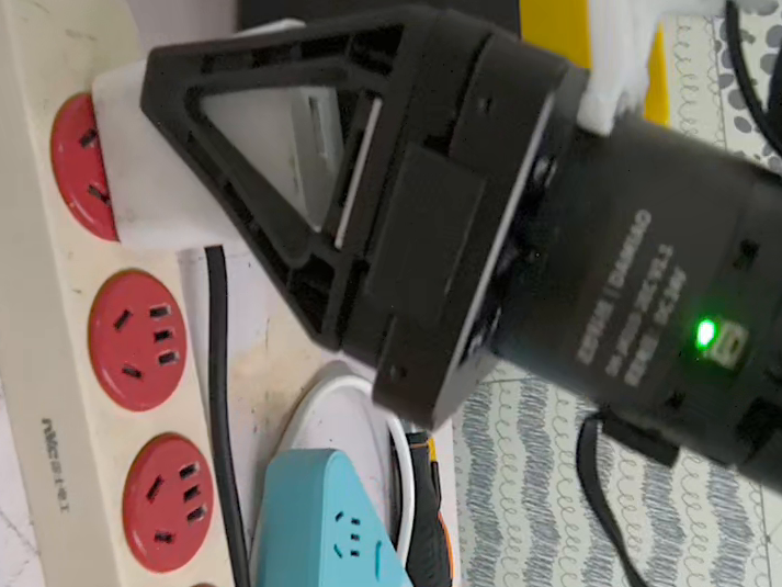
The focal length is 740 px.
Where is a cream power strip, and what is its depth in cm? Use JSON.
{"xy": [32, 25], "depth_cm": 18.0}
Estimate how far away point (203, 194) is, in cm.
18.4
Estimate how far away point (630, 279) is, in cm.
13.6
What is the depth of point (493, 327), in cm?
15.0
